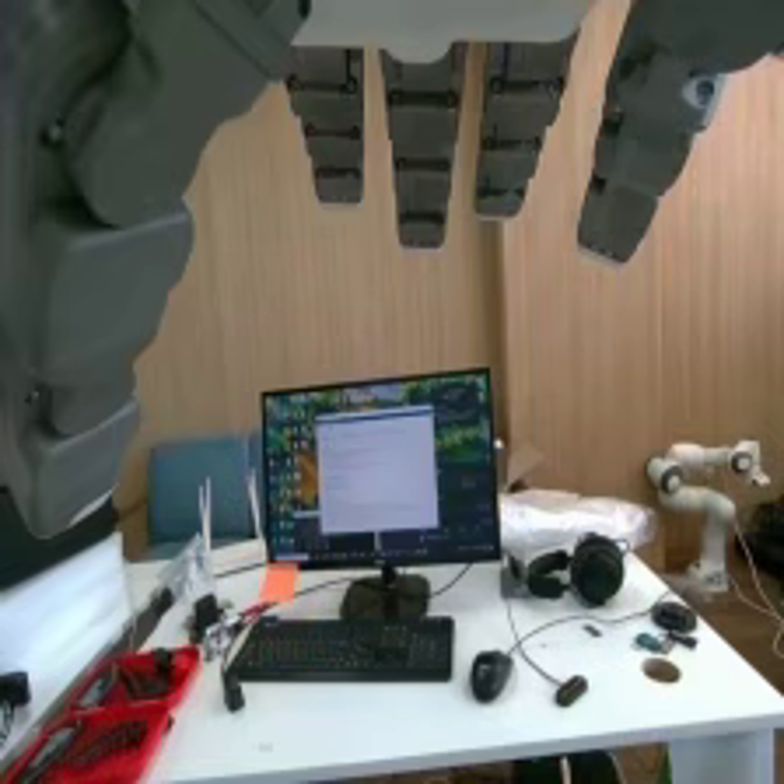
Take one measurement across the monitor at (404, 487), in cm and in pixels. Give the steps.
Real size ≈ 52.8 cm
Edges: (268, 495), (495, 483)
Apparent size = sqrt((495 - 268)^2 + (495 - 483)^2) = 227 px
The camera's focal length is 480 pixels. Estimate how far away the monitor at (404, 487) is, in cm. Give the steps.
Distance = focal length * real size / apparent size = 480 * 52.8 / 227 = 111.6 cm
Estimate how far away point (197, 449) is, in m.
2.56
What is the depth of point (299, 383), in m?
2.79
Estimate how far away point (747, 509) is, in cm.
275.0
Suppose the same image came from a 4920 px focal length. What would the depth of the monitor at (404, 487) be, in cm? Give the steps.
Distance = focal length * real size / apparent size = 4920 * 52.8 / 227 = 1144.4 cm
